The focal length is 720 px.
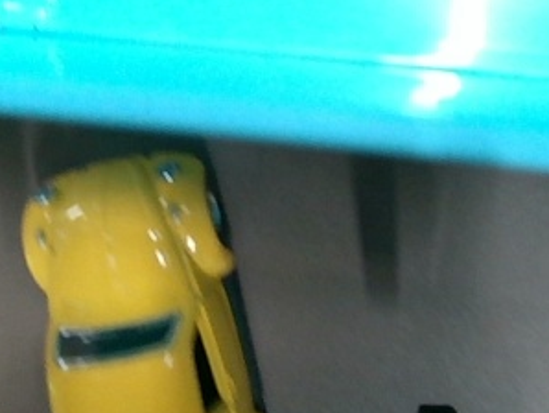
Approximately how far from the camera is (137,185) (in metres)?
0.17

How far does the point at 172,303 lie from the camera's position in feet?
0.54

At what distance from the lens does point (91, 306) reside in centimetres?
16.6

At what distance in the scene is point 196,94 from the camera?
0.15 metres

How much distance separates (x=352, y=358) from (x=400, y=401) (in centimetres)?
1.6

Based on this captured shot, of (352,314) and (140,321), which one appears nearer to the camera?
(140,321)

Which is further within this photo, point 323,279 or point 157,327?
point 323,279

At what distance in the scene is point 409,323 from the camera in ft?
0.60

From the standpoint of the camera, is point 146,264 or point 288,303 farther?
point 288,303

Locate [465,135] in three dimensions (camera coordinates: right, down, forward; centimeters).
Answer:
(3.4, -1.3, 12.9)

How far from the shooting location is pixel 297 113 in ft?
0.45

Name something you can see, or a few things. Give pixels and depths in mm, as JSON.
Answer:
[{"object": "turquoise bin", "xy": [395, 91], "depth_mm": 163}, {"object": "yellow beetle car", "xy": [151, 353], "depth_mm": 161}]

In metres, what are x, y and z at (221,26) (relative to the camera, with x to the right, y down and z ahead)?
(-0.013, -0.044, 0.173)

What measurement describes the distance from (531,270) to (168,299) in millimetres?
88

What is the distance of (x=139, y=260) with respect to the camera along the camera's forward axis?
16.6cm

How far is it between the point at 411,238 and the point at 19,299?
0.11m

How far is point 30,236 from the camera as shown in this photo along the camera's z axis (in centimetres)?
17.4

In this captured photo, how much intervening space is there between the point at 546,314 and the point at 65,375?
116 mm
